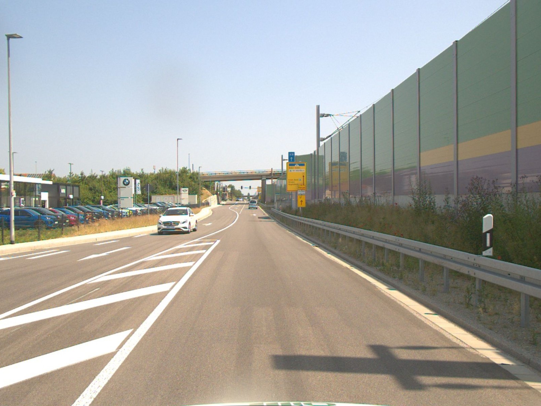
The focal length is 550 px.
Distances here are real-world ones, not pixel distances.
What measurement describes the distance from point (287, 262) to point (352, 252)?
2.64 metres

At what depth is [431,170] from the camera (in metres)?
19.7

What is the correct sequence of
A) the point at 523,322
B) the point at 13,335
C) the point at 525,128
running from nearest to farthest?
1. the point at 13,335
2. the point at 523,322
3. the point at 525,128

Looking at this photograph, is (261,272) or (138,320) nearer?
(138,320)

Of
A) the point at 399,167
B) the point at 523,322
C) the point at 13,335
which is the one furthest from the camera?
the point at 399,167

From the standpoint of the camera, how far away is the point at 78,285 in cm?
1025

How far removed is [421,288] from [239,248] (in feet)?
34.4

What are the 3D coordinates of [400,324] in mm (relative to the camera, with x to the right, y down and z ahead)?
(1634, 1463, 6911)

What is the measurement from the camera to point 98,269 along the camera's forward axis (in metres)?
13.0

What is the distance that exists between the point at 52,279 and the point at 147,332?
6.01 m

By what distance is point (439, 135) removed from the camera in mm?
18786

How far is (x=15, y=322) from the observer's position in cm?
705

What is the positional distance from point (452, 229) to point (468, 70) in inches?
208

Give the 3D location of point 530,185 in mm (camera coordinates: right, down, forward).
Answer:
(5985, -385, 12628)

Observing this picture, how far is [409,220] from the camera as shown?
1737cm

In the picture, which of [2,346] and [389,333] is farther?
[389,333]

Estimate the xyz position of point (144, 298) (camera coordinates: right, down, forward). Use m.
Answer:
(-1.95, 1.42, 8.47)

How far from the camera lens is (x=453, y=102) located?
1742 centimetres

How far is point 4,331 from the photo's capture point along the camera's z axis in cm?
655

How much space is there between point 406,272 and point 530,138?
473 centimetres

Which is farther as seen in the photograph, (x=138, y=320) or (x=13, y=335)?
(x=138, y=320)

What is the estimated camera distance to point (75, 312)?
7636 millimetres

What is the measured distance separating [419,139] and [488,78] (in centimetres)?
593
